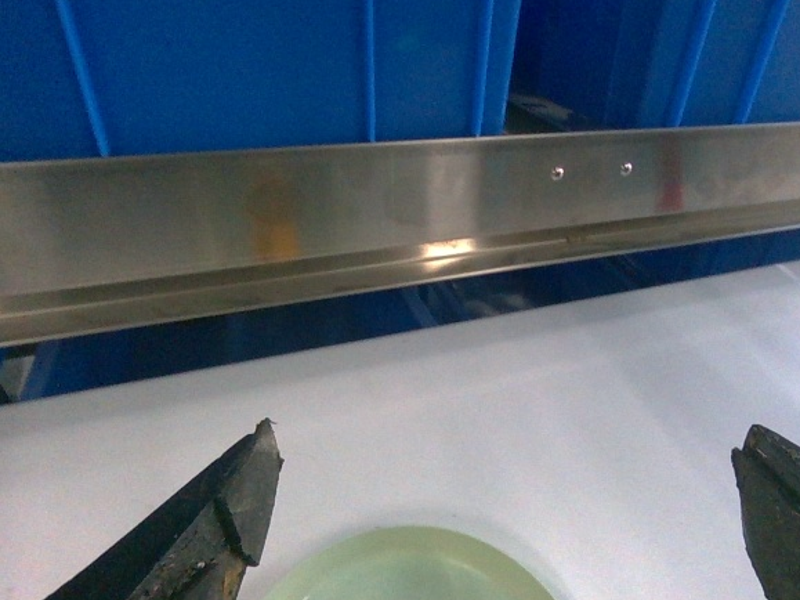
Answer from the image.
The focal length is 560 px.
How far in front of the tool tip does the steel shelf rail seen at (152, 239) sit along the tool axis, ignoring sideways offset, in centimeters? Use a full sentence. Projected onto the approach axis, the distance from the fingertips to the steel shelf rail seen at (152, 239) comes to 21.0 centimeters.
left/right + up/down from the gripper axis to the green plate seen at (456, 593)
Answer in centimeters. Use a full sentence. To center the green plate seen at (456, 593) on the tool axis, the gripper moves 0.4 centimeters left and 21.2 centimeters down.
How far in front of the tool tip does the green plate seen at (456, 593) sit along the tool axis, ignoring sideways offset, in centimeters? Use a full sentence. Projected onto the approach axis, the distance from the fingertips to the green plate seen at (456, 593) comes to 11.3 centimeters.
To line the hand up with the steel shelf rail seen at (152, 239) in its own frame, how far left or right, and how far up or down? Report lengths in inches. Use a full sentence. To center the steel shelf rail seen at (152, 239) on the tool axis, the gripper moves 6.6 inches left and 1.6 inches down.
